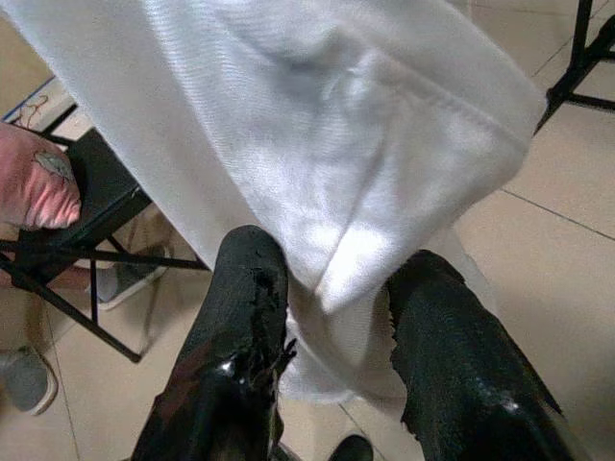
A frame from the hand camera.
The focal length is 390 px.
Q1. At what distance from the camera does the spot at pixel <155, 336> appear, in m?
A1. 1.010 m

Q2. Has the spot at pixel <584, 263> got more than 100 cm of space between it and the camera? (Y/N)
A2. N

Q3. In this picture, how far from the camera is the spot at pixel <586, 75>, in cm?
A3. 86.9 cm

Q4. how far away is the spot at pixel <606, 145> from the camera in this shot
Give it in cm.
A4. 78.9 cm

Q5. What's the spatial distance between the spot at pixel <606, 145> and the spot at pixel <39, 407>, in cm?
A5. 150.5 cm

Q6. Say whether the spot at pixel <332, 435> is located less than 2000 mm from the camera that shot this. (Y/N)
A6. Y

